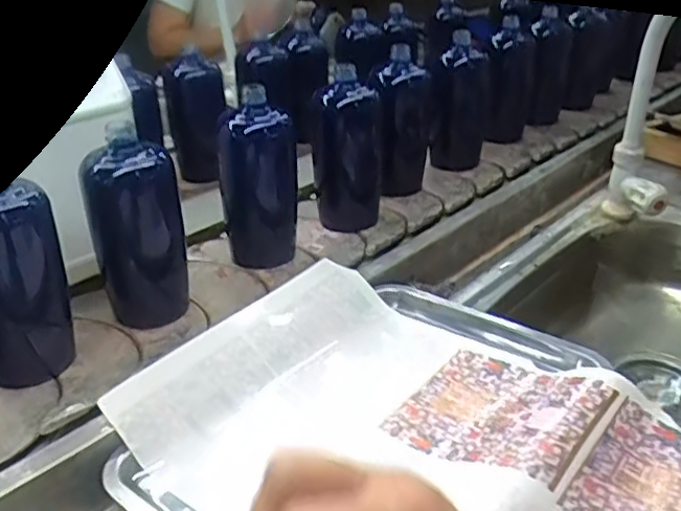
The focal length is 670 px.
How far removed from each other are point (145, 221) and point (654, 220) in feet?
2.085

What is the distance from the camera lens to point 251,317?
608mm

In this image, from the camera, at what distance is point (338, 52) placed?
1244 millimetres

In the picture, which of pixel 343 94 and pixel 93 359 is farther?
pixel 343 94

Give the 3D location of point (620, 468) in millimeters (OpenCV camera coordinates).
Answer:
(196, 149, 472)

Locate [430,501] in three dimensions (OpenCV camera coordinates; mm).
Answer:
(31, 84, 230)

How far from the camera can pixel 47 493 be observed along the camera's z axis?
1.540 ft

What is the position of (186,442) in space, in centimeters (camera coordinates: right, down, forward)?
(-12.1, 14.7, 52.9)

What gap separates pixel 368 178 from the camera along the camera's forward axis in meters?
0.829

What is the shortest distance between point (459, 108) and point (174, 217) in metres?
0.499

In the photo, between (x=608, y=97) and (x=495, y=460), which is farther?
(x=608, y=97)

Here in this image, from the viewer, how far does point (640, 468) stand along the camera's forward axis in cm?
47.5

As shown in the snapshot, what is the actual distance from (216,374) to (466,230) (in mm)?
379

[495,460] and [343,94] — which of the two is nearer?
[495,460]

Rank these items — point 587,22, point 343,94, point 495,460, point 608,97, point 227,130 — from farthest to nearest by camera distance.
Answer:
point 608,97, point 587,22, point 343,94, point 227,130, point 495,460

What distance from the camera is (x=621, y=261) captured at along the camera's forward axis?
2.915 feet

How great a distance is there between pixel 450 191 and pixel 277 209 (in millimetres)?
300

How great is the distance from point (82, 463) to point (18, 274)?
0.533ft

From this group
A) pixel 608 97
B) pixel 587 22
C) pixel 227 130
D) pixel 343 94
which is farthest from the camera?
pixel 608 97

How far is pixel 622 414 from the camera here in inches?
19.89

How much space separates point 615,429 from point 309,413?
23.9cm

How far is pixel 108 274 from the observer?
0.636m

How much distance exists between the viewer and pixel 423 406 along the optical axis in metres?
0.550
